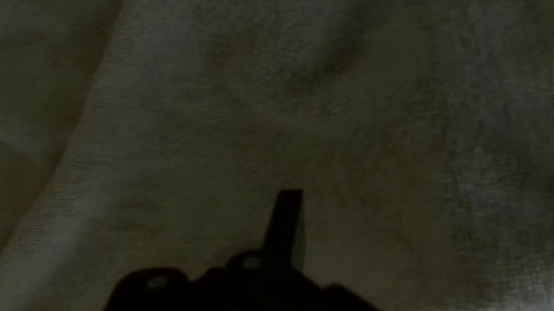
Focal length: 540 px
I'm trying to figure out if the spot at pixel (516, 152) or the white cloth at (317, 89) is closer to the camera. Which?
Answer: The spot at pixel (516, 152)
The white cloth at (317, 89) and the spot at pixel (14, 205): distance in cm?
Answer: 24.7 cm
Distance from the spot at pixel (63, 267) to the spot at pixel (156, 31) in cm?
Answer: 19.1 cm
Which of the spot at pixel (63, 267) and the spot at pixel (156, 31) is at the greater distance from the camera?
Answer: The spot at pixel (63, 267)
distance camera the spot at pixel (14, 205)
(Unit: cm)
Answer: 36.3 cm
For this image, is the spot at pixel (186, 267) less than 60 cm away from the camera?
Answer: Yes
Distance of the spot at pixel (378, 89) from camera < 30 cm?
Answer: Yes
